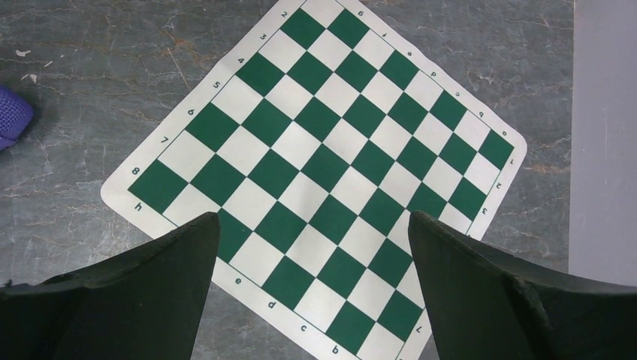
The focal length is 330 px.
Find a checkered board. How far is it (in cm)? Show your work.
Position in the image: (326, 138)
Opposite edges: (240, 299), (420, 53)
Apparent size = √((420 − 240)² + (299 − 53)²) = 305 px
Physical size ≈ 33.3 cm
Distance from the camera = focal length × physical size ÷ apparent size = 330 × 33.3 ÷ 305 = 36.0 cm
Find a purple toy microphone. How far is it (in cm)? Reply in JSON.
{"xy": [16, 112], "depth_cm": 25.1}
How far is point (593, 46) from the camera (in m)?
0.45
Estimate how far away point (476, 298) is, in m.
0.09
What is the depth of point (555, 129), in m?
0.41
